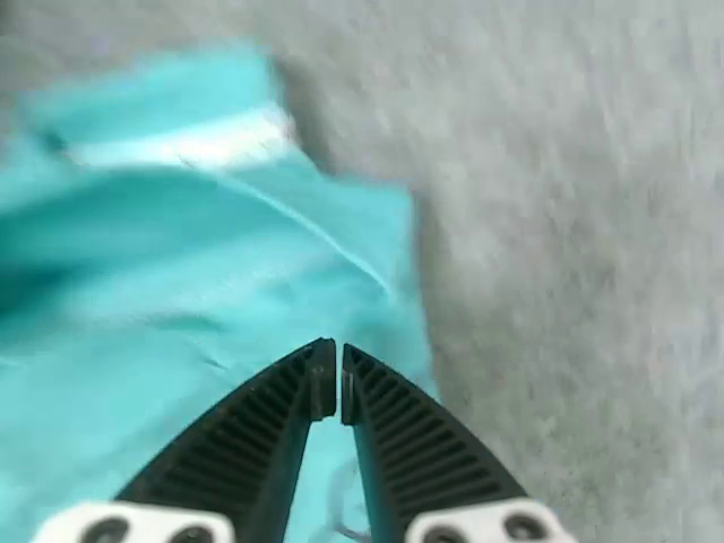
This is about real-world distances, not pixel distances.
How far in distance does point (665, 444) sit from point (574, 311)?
0.240ft

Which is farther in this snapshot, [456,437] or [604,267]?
[604,267]

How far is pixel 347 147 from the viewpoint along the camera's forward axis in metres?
0.17

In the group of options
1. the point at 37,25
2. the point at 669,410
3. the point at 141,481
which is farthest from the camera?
the point at 669,410

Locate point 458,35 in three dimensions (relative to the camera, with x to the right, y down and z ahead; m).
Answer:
(0.028, -0.078, 0.169)

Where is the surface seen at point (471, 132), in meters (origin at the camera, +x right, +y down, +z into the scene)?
(0.034, -0.048, 0.174)

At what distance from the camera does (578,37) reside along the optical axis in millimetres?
176

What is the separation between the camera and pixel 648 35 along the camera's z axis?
0.18 metres

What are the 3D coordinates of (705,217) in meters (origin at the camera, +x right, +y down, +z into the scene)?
(0.127, -0.021, 0.195)

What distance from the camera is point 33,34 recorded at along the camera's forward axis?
148mm

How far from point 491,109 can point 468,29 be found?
0.087 feet

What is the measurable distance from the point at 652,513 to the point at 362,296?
0.16 metres

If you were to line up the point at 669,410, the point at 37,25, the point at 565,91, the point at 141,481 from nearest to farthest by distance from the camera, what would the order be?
the point at 141,481 → the point at 37,25 → the point at 565,91 → the point at 669,410

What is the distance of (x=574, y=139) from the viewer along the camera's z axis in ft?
0.59

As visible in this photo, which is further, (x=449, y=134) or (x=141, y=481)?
(x=449, y=134)

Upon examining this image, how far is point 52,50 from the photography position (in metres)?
0.15

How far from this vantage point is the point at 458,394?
19.0cm

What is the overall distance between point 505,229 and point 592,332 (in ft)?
0.18

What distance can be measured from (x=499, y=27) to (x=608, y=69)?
0.04 metres

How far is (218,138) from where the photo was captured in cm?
14.7

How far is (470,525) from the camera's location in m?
0.07

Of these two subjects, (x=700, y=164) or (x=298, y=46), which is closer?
(x=298, y=46)

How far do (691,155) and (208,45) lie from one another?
0.571ft
